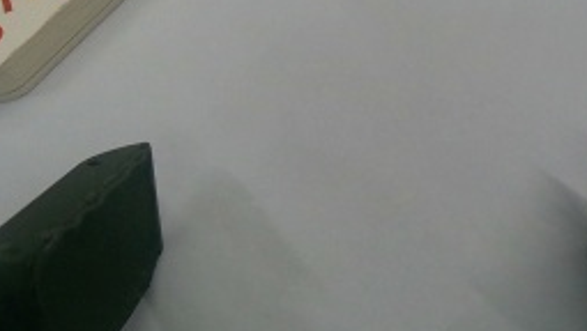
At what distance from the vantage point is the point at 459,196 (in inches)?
4.82

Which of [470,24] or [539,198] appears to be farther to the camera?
[470,24]

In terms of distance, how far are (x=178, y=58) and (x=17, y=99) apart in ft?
0.150

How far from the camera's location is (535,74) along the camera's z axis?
0.134 m

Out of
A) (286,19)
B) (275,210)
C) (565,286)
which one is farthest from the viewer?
(286,19)

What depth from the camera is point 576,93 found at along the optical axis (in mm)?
130

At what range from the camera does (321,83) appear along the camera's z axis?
138 mm

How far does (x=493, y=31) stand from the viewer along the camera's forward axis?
14.0 cm

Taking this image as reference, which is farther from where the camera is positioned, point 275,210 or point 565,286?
point 275,210

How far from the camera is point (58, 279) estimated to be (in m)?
0.069

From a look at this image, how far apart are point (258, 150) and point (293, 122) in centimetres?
1.2

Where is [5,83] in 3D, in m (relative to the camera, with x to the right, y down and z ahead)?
(-0.078, -0.022, 0.140)

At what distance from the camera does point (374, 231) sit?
121 mm

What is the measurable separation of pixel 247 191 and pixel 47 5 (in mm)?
78

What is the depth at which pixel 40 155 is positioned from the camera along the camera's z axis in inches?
5.31

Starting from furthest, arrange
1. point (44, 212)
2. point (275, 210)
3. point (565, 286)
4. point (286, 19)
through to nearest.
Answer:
point (286, 19) > point (275, 210) > point (565, 286) > point (44, 212)

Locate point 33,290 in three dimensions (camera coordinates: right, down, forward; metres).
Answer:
(-0.032, 0.015, 0.065)

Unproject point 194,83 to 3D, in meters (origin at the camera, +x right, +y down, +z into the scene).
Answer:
(-0.027, -0.023, 0.142)

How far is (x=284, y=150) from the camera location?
0.132 meters

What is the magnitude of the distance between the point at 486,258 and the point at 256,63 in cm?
8.1

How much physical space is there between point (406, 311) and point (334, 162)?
4.0 cm

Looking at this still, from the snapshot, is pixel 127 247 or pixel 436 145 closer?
pixel 127 247
